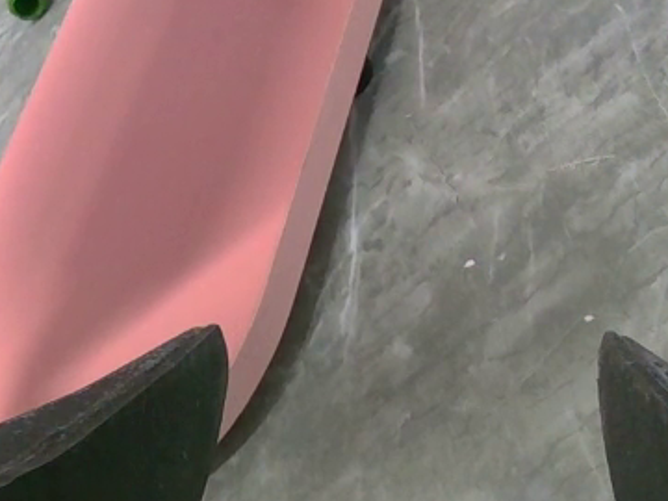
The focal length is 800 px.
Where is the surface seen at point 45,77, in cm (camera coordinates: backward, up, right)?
(-39.1, 8.0, -13.2)

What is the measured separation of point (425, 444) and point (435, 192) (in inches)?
3.35

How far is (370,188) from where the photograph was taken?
0.288m

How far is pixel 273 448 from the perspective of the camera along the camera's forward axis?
0.266m

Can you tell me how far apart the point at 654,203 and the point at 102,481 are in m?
0.176

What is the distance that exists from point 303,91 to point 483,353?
0.372 ft

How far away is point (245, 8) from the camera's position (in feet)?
1.068

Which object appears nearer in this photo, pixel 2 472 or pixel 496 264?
pixel 2 472

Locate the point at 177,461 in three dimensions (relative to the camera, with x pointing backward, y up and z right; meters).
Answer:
(-0.128, -0.033, -0.024)

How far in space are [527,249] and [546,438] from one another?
58 mm

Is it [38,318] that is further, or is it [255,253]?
[38,318]

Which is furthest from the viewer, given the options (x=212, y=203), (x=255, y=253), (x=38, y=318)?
(x=38, y=318)

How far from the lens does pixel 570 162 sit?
0.244 m

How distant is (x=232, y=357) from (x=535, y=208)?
0.104 meters

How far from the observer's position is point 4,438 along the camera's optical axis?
9.8cm

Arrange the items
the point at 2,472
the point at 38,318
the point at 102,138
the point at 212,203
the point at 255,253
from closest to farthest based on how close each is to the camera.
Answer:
the point at 2,472
the point at 255,253
the point at 212,203
the point at 38,318
the point at 102,138

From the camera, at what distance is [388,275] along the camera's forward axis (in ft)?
0.877

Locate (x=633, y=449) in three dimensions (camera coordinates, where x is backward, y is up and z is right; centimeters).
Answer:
(-11.8, -3.1, 4.6)

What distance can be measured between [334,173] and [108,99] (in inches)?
4.52

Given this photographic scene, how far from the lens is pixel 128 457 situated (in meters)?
0.108

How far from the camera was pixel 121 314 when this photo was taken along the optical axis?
291 millimetres

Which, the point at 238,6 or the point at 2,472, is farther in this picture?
the point at 238,6

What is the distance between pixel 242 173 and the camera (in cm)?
28.5
